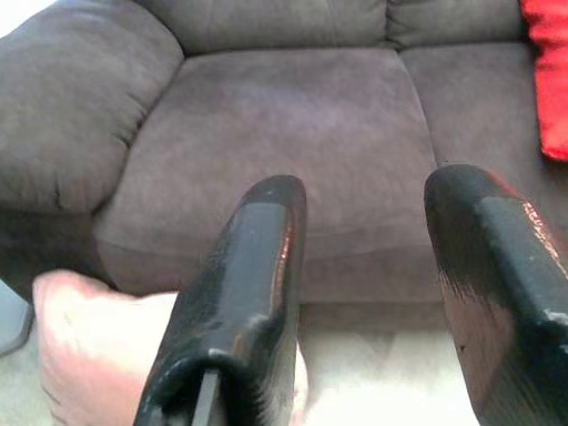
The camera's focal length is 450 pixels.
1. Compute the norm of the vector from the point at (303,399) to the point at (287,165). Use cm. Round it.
37cm.
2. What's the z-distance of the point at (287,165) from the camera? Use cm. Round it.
62cm.
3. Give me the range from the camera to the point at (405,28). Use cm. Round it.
91cm.
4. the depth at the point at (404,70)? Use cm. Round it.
83cm.
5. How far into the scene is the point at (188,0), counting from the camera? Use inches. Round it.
35in.
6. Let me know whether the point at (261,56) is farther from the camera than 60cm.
Yes.
